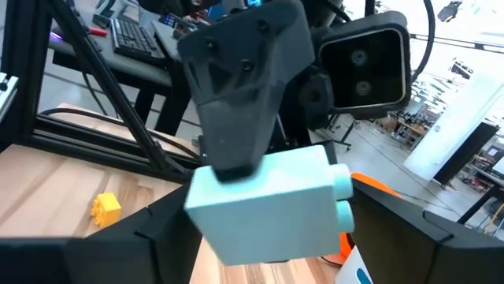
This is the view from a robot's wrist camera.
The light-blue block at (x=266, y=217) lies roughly 0.042 m from the fingertips.
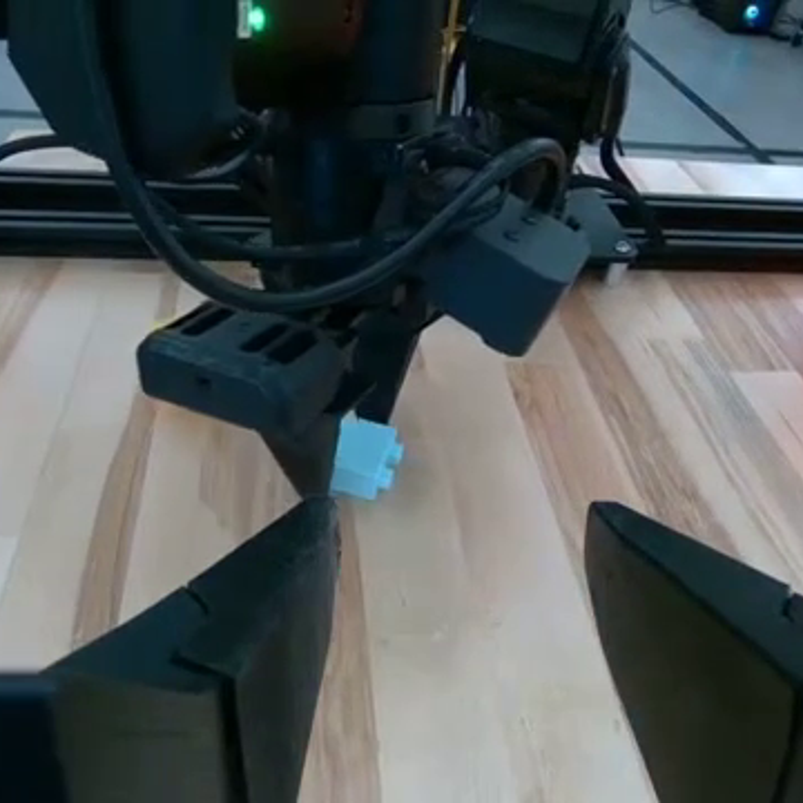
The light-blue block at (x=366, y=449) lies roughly 0.208 m from the fingertips.
